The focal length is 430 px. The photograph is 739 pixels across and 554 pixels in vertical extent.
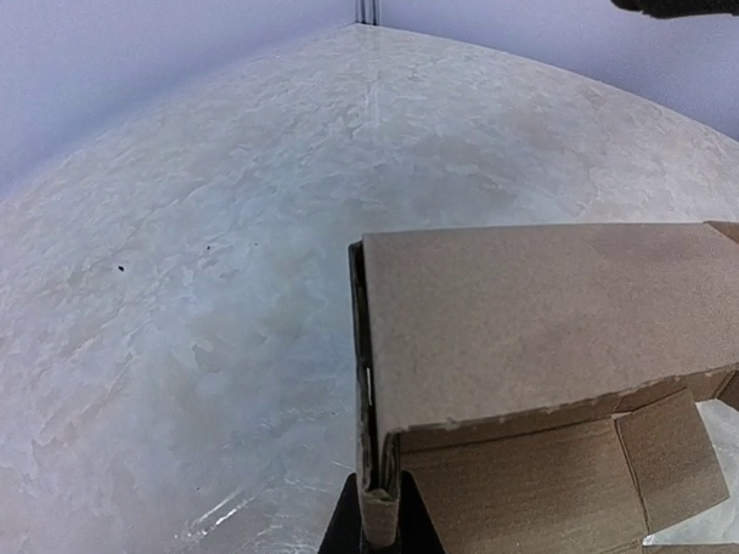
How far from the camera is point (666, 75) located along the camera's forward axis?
43.0 centimetres

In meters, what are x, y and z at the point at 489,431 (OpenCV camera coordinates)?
(0.048, 0.062, 0.160)

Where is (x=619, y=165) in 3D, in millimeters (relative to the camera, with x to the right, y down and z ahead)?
(212, -95, 315)

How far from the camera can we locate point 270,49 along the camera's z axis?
0.573m

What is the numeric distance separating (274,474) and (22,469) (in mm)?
143

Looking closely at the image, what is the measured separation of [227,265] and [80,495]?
156mm

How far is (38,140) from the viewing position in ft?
1.222

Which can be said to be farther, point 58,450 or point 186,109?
point 186,109

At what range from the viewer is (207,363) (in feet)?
0.667

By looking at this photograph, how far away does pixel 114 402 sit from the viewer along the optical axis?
0.187 m

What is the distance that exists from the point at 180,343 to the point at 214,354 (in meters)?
0.023

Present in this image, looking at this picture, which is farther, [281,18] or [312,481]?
[281,18]

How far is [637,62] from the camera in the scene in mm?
450

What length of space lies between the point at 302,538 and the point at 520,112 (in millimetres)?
393

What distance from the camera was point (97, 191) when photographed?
1.064ft

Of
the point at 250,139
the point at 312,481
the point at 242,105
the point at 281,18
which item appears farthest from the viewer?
the point at 281,18

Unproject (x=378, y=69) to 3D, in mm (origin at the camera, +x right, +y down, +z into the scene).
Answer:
(10, -243, 465)

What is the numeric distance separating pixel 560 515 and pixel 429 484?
5.5 cm

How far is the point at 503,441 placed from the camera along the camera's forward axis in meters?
0.161

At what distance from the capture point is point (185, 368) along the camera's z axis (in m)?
0.202

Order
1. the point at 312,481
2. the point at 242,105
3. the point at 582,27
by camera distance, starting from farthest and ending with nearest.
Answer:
1. the point at 582,27
2. the point at 242,105
3. the point at 312,481

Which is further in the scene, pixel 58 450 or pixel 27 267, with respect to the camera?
pixel 27 267

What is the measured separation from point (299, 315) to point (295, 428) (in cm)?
6.4
